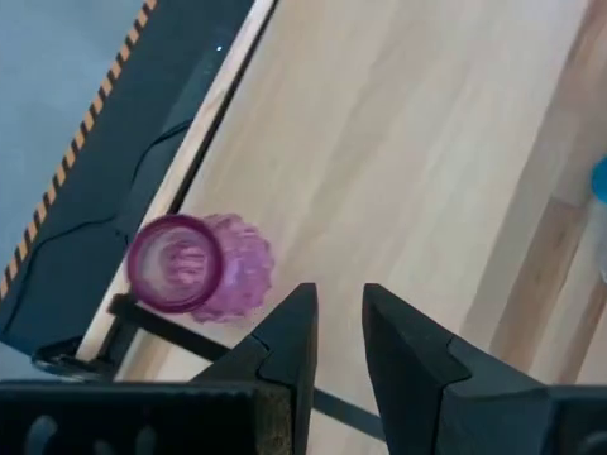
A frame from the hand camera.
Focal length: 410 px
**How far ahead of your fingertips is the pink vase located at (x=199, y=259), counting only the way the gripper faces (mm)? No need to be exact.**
44 mm

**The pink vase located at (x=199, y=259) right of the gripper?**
no

